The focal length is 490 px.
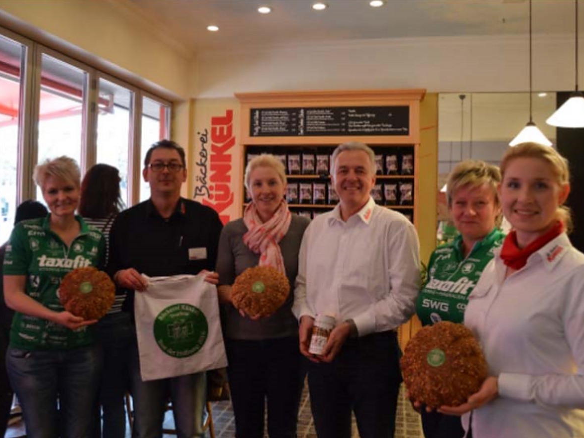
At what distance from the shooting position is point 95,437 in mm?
2408

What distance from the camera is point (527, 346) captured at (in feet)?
3.88

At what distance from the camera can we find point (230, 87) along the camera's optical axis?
5958 millimetres

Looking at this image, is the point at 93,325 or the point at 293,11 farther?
the point at 293,11

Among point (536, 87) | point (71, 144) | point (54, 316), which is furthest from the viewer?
point (536, 87)

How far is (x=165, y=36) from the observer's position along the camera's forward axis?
538 centimetres

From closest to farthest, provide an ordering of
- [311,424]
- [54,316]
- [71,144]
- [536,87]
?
1. [54,316]
2. [311,424]
3. [71,144]
4. [536,87]

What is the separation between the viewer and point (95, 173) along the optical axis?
2685 mm

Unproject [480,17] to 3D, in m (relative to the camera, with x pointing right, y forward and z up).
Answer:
(1.83, 4.79, 1.96)

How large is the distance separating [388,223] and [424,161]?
389 centimetres

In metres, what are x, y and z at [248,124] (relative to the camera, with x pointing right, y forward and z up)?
(-0.49, 5.63, 1.08)

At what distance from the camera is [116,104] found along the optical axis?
16.8ft

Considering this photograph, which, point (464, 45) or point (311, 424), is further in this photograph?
point (464, 45)

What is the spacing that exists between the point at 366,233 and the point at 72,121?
3.52m

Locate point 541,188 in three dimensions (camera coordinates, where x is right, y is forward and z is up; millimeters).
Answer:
(630, 1243, 76)

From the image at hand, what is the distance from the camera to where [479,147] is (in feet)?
17.9

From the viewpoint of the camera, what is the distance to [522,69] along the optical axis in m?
5.36

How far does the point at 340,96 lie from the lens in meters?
5.42

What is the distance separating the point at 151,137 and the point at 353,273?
180 inches

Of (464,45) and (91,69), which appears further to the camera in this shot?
(464,45)

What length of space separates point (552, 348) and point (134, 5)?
4646 millimetres

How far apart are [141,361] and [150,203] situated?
0.66 metres

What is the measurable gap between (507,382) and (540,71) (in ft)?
16.7
